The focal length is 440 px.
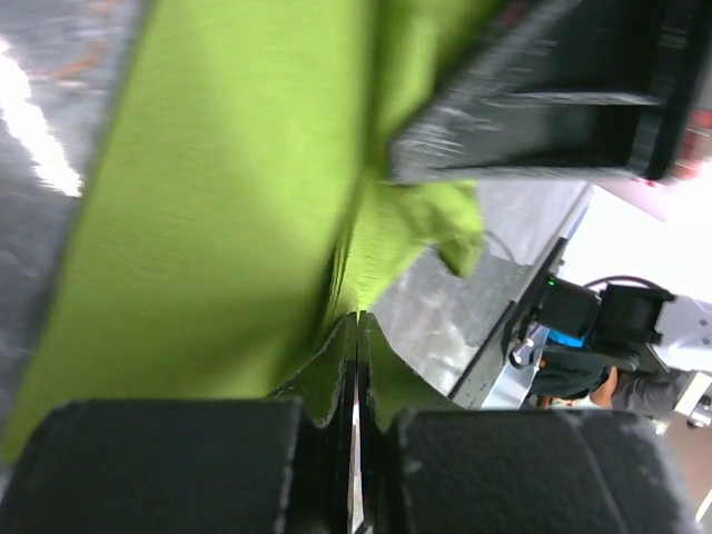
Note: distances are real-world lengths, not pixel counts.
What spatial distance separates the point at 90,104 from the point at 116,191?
0.015m

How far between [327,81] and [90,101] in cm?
6.0

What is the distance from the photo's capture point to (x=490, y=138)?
132mm

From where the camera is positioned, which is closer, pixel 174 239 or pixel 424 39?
pixel 174 239

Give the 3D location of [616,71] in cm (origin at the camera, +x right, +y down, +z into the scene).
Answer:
(8.0, -6.2, 13.6)

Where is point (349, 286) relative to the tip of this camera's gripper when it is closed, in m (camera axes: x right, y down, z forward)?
(-0.003, -0.012, 0.011)

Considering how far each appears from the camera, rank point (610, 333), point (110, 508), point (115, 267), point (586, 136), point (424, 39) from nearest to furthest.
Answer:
1. point (110, 508)
2. point (115, 267)
3. point (424, 39)
4. point (586, 136)
5. point (610, 333)

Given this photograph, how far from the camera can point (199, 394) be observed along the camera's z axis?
0.117 meters

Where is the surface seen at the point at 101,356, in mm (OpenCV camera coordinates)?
(-53, 18, 88)

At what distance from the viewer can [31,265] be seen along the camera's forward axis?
0.233 feet

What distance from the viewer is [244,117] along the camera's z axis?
9.6cm

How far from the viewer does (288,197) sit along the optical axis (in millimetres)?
119

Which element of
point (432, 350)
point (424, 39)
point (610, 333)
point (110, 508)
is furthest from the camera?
point (610, 333)

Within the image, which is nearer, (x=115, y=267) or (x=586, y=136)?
(x=115, y=267)

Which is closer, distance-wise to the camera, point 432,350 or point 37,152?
point 37,152

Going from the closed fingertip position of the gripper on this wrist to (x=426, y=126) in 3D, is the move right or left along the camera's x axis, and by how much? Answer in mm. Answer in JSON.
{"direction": "right", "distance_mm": 20}

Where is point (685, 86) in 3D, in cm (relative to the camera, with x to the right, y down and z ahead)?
(9.3, -5.3, 12.4)

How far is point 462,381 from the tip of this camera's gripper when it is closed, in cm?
27.0

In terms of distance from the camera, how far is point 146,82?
7.6 centimetres

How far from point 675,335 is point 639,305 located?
0.158ft

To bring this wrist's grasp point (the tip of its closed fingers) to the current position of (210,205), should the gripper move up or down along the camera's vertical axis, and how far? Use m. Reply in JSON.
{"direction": "up", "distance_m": 0.033}

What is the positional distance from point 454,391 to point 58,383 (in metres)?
0.339

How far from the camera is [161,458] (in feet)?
0.103

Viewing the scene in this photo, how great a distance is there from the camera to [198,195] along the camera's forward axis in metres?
0.093

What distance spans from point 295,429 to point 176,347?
8.1 cm

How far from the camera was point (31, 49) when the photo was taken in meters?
0.061
